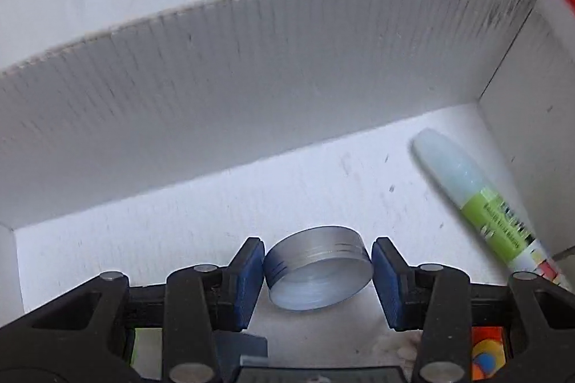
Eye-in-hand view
Q1. Using the wrist camera's axes, express the position of the silver tin at (320, 275) relative to the white box at (231, 85) as left/right, up/down and forward/back distances. (Unit: centimeters)
A1. right: 3.3 cm, then down: 6.5 cm, then back: 1.9 cm

Q2. Would the silver tin at (320, 275) be too wide to fit between fingers spread 7 cm apart? (Y/N)
A2. N

